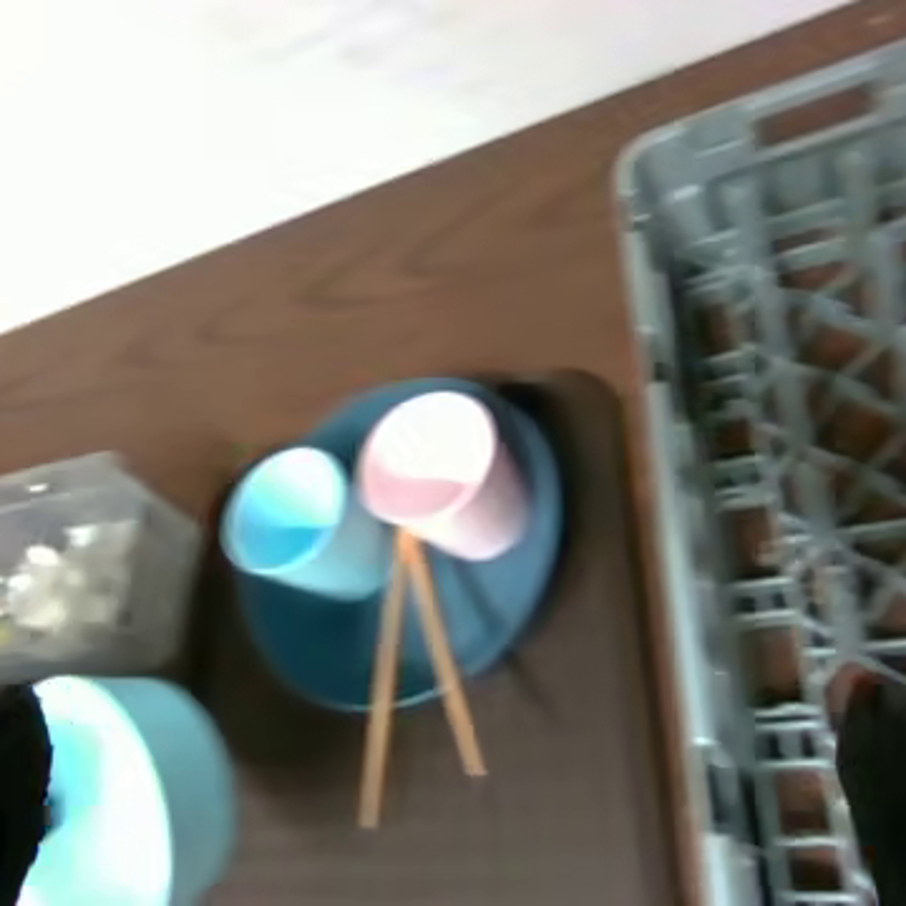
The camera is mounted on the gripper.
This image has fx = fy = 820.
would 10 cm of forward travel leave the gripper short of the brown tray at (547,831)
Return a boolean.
True
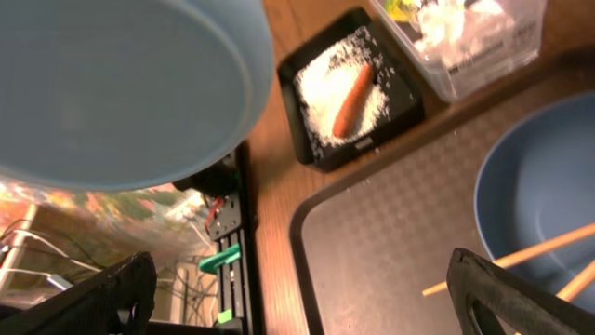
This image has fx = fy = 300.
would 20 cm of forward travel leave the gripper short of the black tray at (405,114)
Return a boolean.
True
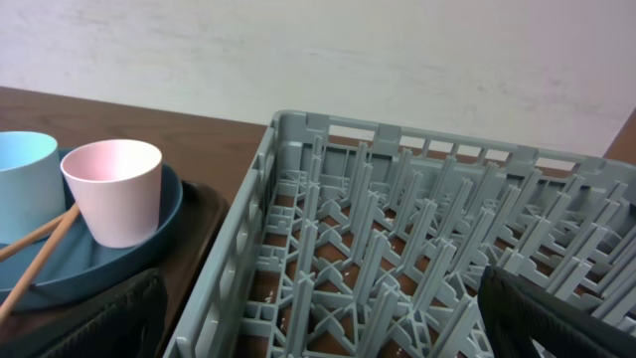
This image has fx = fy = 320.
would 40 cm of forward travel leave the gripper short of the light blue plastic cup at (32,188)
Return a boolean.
False
